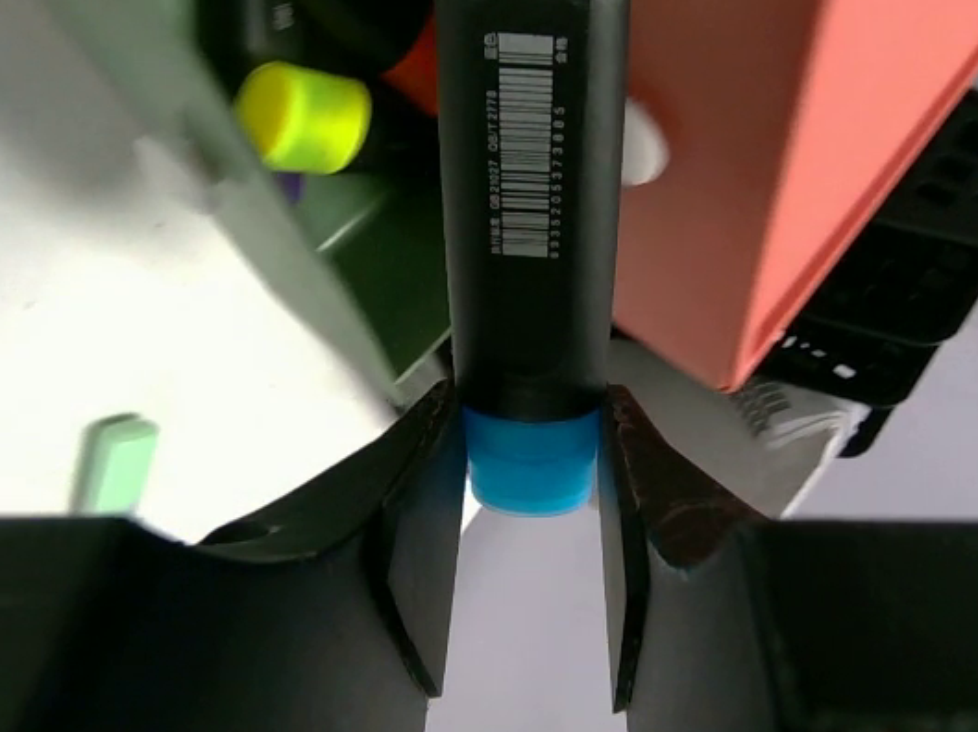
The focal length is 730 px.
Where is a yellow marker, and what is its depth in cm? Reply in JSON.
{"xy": [307, 117], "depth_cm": 18.1}
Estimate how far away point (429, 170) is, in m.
0.258
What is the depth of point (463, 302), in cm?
11.8
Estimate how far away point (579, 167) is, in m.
0.104
